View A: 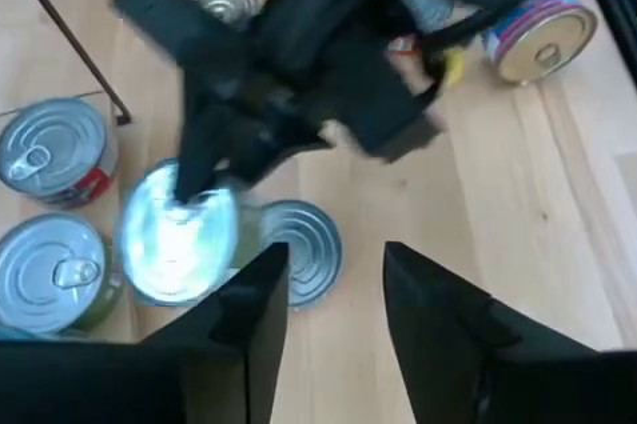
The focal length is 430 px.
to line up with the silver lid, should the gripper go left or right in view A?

left

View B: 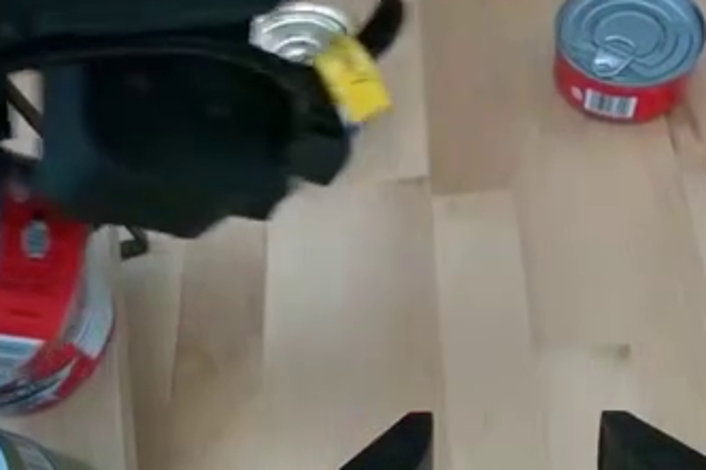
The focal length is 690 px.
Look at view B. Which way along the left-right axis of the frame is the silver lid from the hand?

right

